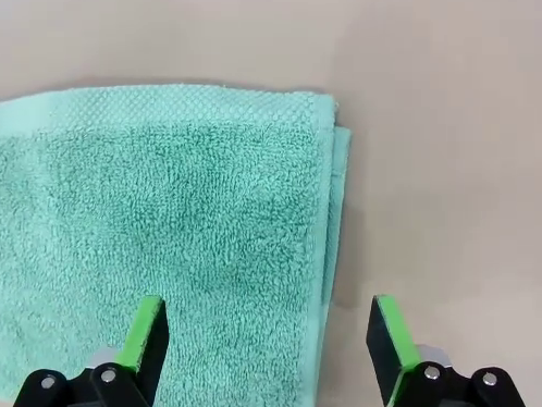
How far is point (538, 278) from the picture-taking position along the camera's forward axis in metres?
0.150

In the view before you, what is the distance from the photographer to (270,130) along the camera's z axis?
0.144m

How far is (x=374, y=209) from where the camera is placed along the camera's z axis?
0.152 metres

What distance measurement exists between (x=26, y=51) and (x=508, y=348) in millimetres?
271

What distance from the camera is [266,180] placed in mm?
147

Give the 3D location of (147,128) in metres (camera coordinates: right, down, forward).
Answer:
(-0.049, -0.030, 0.150)

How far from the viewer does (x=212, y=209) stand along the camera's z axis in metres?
0.152

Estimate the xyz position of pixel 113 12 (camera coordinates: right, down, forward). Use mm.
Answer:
(-66, -80, 143)

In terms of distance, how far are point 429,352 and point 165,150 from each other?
11.8 cm

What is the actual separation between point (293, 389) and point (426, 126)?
0.406ft

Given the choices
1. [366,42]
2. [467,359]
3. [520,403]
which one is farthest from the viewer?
[467,359]

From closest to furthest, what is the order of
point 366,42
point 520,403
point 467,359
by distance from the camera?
point 520,403, point 366,42, point 467,359

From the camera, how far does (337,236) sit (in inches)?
5.97

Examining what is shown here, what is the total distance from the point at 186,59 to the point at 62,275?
0.116 meters

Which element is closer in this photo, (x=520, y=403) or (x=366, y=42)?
(x=520, y=403)

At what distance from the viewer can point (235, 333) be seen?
16.2 centimetres

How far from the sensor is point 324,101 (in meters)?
0.141

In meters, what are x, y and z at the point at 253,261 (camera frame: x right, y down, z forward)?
(-0.007, 0.023, 0.154)

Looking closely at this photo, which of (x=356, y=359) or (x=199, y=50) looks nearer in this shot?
(x=199, y=50)

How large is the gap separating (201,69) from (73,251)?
10.1cm

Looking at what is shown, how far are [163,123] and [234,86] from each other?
0.102 ft

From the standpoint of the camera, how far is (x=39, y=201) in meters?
0.162

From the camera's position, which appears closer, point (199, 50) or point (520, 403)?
point (520, 403)
